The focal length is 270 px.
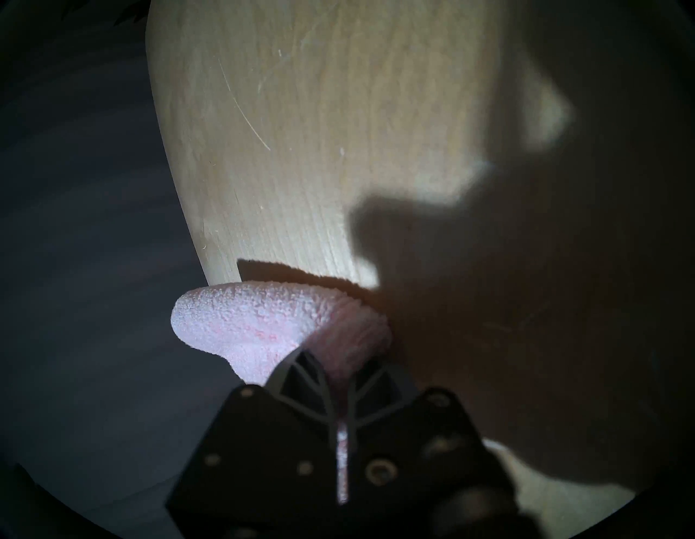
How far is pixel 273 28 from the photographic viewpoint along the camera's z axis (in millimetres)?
81

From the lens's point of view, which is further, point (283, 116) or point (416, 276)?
point (283, 116)

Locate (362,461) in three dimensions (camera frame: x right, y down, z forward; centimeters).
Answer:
(0.4, 4.2, 5.3)

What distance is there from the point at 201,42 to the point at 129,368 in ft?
3.10

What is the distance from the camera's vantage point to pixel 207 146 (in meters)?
0.17

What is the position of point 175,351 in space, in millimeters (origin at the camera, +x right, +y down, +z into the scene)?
(-552, 277, 812)

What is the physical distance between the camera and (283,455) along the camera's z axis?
0.06 m

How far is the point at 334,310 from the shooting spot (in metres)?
0.11

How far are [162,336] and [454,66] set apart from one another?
0.99m

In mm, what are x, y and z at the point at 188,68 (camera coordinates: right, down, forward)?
(-111, -143, 161)

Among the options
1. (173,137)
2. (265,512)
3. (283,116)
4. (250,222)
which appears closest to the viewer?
(265,512)

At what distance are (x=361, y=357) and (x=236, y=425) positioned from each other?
0.05 meters

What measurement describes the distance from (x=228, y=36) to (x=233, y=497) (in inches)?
6.73

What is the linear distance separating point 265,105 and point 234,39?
4.2 centimetres

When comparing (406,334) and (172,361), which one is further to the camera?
(172,361)

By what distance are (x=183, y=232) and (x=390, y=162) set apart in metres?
0.91

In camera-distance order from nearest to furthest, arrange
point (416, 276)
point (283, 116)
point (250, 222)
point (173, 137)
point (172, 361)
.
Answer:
1. point (416, 276)
2. point (283, 116)
3. point (250, 222)
4. point (173, 137)
5. point (172, 361)

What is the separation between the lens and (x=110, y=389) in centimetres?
68.4

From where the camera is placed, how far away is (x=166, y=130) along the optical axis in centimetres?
27.6

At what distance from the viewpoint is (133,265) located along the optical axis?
2.361 ft

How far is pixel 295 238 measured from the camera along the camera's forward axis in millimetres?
118

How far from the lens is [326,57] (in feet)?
0.23
